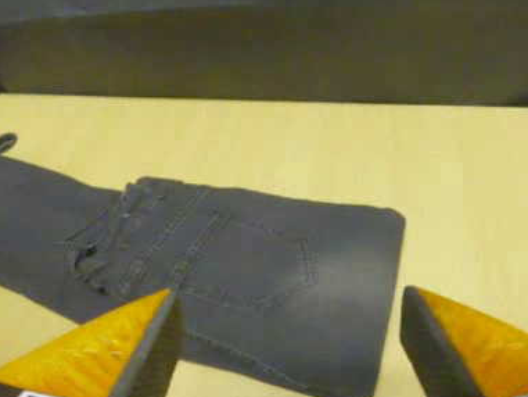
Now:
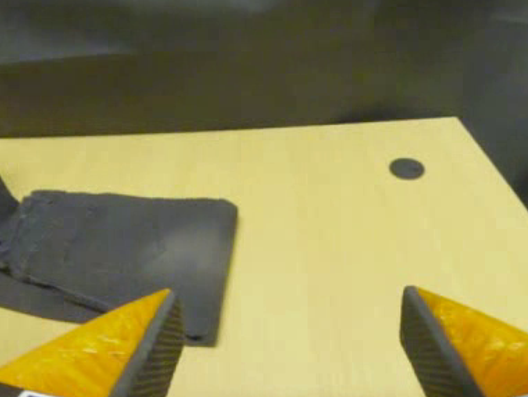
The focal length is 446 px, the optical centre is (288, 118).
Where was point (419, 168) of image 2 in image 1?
out of view
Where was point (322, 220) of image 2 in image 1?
[505, 243]
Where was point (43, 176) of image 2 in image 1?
[152, 146]
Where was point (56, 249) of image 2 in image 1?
[168, 265]
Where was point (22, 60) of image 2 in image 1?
[133, 11]
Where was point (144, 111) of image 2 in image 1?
[286, 79]
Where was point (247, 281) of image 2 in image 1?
hidden
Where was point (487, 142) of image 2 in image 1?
out of view
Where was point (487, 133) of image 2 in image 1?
out of view
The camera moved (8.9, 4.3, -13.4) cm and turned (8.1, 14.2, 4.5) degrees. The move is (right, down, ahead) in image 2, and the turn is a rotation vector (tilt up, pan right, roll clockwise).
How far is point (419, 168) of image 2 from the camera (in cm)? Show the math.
Same point in image 1: out of view, so can't triangulate
Depth by eye ≈ 64.7 cm
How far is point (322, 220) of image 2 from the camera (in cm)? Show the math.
Same point in image 1: (505, 243)
Lens distortion: too large to triangulate
Depth by eye ≈ 55.8 cm
